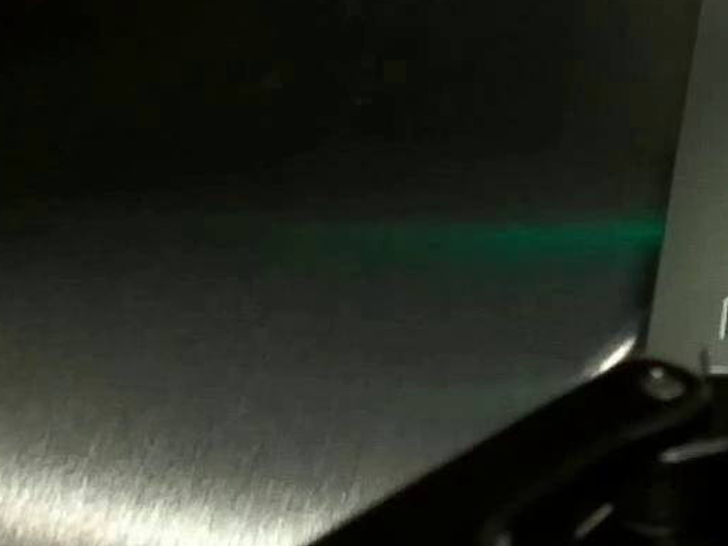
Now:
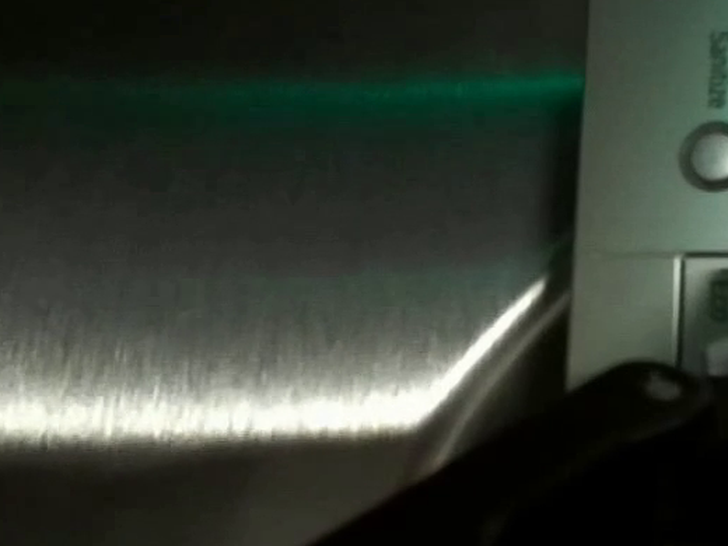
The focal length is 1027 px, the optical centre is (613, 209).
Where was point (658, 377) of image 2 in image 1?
on the gripper
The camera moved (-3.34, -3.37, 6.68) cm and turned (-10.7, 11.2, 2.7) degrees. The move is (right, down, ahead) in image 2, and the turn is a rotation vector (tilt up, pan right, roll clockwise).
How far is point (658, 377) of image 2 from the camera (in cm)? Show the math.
In image 1: it moves with the camera, so can't triangulate
Depth by eye ~ 12.0 cm
